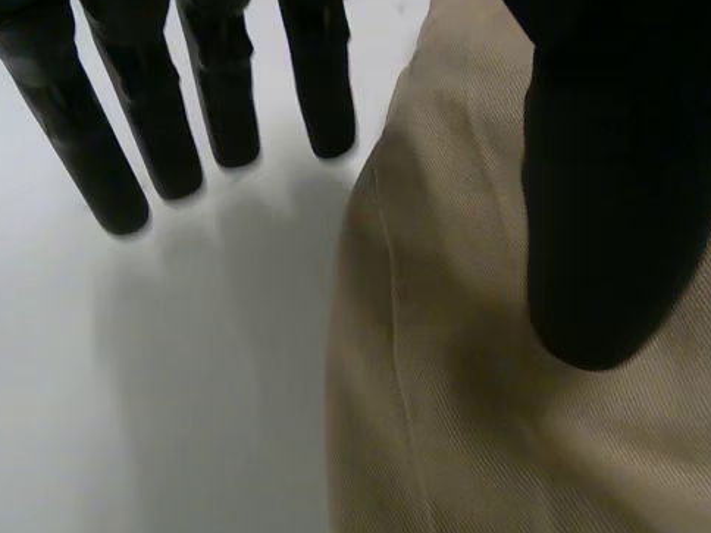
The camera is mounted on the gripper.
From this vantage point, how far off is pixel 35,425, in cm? 23.2cm
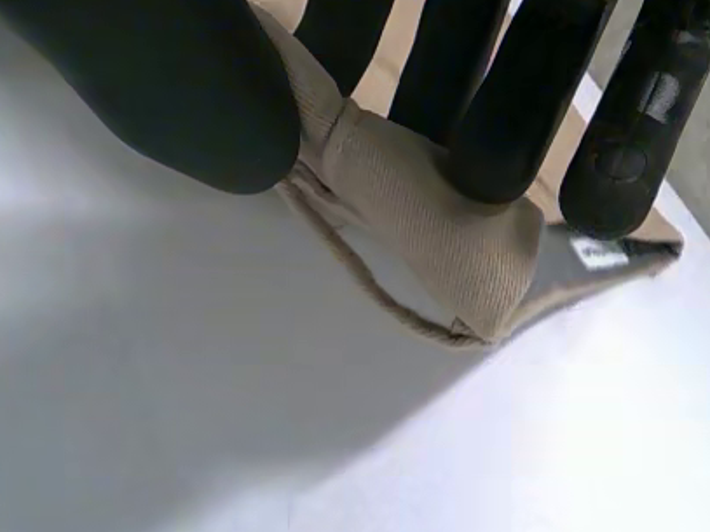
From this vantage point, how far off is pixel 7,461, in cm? 22.7cm
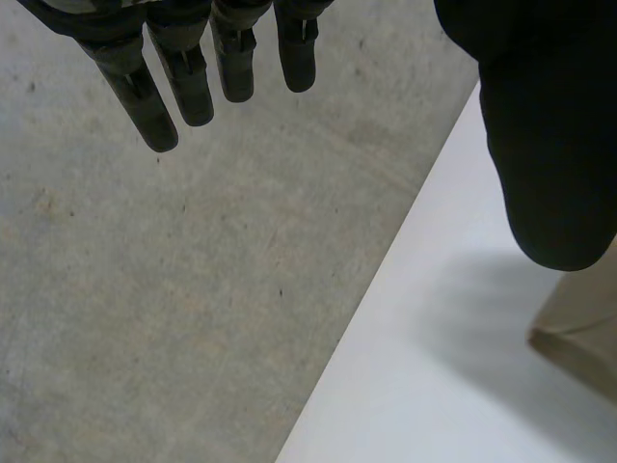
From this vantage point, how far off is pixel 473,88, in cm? 52.9cm
